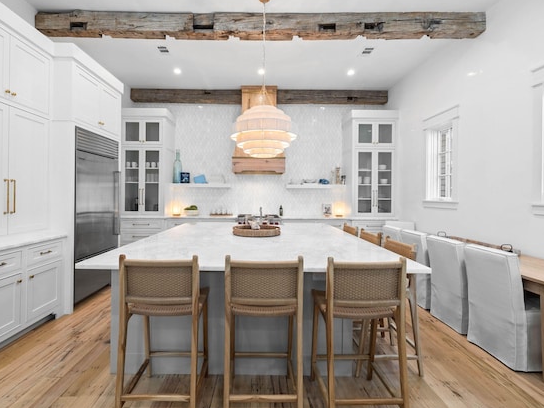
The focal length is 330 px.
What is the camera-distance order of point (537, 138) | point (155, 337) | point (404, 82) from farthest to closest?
point (404, 82) > point (537, 138) > point (155, 337)

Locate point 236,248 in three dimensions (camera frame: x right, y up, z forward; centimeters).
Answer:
(-26, -32, 234)

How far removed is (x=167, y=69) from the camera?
5031 millimetres

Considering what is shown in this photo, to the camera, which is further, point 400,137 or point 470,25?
point 400,137

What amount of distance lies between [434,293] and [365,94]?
158 inches

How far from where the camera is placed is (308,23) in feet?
11.8

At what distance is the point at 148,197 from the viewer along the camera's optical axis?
575 centimetres

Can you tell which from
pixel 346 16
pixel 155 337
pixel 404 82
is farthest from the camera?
pixel 404 82

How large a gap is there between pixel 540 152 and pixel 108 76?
480cm

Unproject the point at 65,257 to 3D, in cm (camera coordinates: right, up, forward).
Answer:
(-216, -56, 333)

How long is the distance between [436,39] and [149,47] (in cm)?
373

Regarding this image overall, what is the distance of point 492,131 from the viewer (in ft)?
11.7

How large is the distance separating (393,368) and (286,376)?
83cm

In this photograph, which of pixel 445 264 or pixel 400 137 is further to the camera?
pixel 400 137

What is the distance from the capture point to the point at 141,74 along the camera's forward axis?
17.2 feet

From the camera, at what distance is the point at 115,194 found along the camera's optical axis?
4268mm

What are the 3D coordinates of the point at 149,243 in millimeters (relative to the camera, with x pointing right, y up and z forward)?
(-977, -314, 2561)

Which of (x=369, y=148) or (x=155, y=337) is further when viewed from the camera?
(x=369, y=148)

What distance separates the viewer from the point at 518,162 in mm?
3232

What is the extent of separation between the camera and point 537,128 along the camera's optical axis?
3043mm

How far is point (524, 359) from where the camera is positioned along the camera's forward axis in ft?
7.99

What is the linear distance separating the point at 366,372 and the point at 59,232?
3.17 meters

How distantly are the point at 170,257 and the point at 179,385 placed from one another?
0.88 metres
